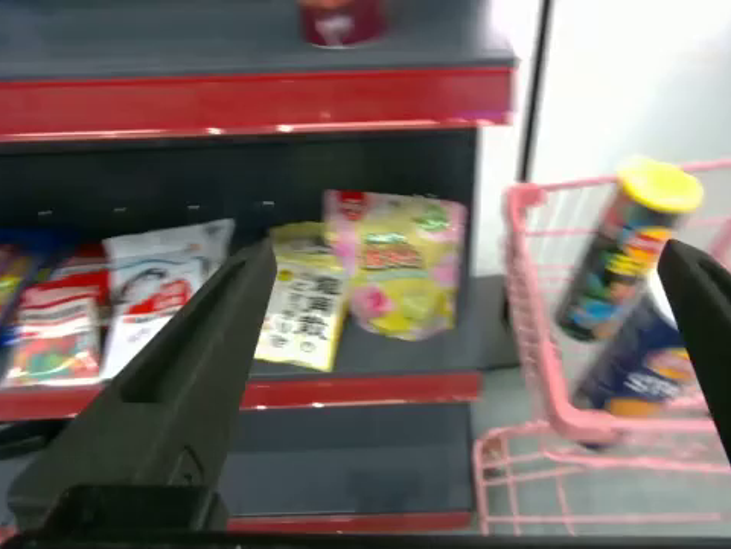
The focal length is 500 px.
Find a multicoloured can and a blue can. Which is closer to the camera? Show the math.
Multicoloured can: pixel (660, 192), depth ≈ 45.0 cm
Blue can: pixel (638, 374), depth ≈ 39.0 cm
Compare the depths: 39.0 < 45.0
Closer to the camera: blue can
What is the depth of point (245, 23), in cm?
41.6
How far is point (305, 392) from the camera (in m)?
0.681
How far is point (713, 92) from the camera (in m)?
2.279
